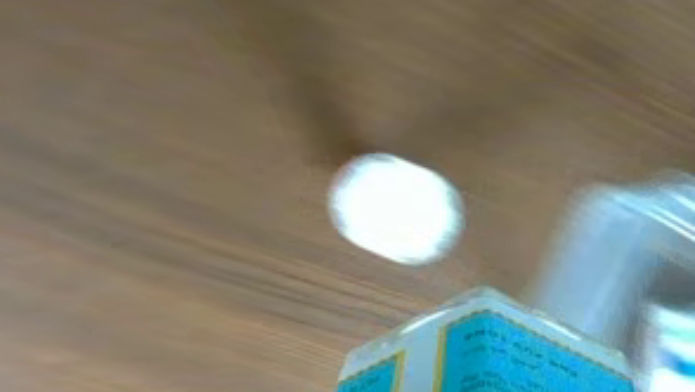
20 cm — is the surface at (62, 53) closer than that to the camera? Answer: no
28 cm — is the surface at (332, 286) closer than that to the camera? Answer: no
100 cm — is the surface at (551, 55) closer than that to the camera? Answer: yes
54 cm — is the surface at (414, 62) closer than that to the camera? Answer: yes
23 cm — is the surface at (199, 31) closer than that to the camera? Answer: no
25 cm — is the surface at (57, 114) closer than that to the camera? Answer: no
